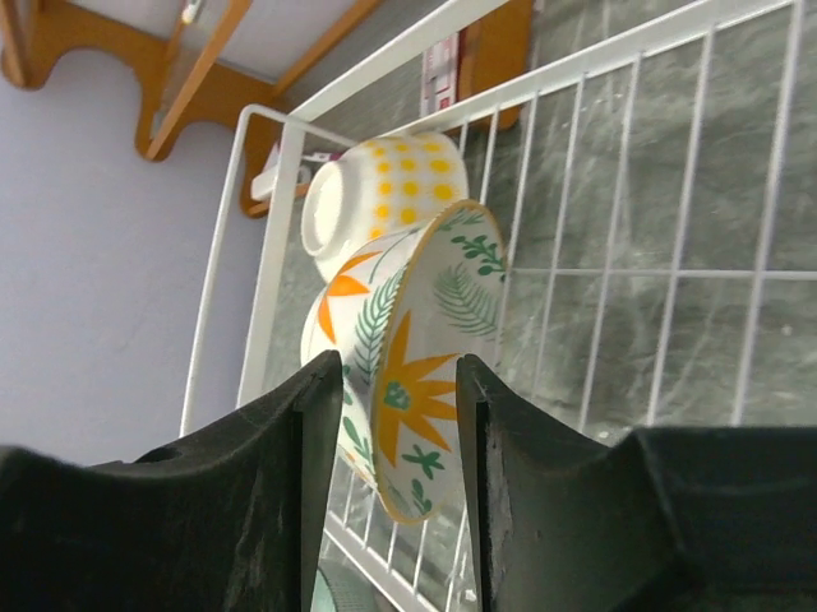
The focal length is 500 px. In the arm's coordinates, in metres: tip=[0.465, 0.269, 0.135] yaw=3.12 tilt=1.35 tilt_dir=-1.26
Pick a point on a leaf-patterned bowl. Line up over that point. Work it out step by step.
Leaf-patterned bowl: pixel (443, 258)
Spot straight below the gripper: (407, 358)
Error right in the picture ≈ -0.027 m (as if seen from straight overhead; perspective puts the point's pixel right of the landing spot)
Error up in the picture ≈ 0.048 m
Picture right, in the arm's axes = (cos(yaw), sin(yaw)) = (cos(3.12), sin(3.12)) = (-1.000, 0.022)
Picture up, in the arm's axes = (-sin(yaw), cos(yaw)) = (-0.022, -1.000)
Move = error right × picture right + error up × picture up = -0.027 × (-1.000, 0.022) + 0.048 × (-0.022, -1.000) = (0.026, -0.049) m
Goal = tip + move = (0.465, 0.269) + (0.026, -0.049) = (0.491, 0.220) m
Distance to move = √(0.026² + (-0.049)²) = 0.055 m
Lined up to begin with (within 0.02 m)? 0.055 ≥ 0.02, so no
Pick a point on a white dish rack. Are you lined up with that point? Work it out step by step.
White dish rack: pixel (702, 19)
Spot straight below the gripper: (407, 358)
Error right in the picture ≈ 0.068 m
Error up in the picture ≈ 0.114 m
Picture right, in the arm's axes = (cos(yaw), sin(yaw)) = (cos(3.12), sin(3.12)) = (-1.000, 0.022)
Picture up, in the arm's axes = (-sin(yaw), cos(yaw)) = (-0.022, -1.000)
Move = error right × picture right + error up × picture up = 0.068 × (-1.000, 0.022) + 0.114 × (-0.022, -1.000) = (-0.071, -0.113) m
Goal = tip + move = (0.465, 0.269) + (-0.071, -0.113) = (0.394, 0.156) m
Distance to move = √((-0.071)² + (-0.113)²) = 0.133 m
Lined up (within 0.02 m)? 0.133 ≥ 0.02, so no
